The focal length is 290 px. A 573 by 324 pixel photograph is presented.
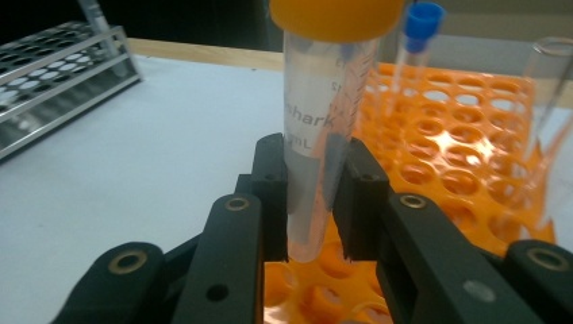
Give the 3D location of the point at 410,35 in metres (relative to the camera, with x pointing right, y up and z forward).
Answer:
(0.060, 0.061, 0.142)

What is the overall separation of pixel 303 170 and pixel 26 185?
0.31 metres

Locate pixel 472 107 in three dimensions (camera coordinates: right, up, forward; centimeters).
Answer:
(13.3, 3.9, 20.9)

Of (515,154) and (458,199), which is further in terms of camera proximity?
(515,154)

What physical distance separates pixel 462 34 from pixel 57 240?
60.19 inches

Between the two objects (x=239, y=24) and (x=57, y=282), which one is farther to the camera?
(x=239, y=24)

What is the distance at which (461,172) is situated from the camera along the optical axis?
0.539 ft

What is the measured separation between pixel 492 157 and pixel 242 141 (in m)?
0.20

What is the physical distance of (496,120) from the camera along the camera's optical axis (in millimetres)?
198

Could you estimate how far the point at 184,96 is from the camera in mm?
361

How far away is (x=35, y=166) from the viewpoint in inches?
11.26

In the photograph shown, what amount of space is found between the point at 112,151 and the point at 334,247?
10.01 inches

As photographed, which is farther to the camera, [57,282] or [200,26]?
[200,26]

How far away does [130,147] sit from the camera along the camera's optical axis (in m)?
0.29

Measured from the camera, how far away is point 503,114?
199mm

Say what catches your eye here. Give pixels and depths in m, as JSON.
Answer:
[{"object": "orange-capped tube", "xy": [318, 127], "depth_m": 0.066}]

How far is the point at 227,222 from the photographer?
0.07 meters

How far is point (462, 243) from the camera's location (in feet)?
0.19
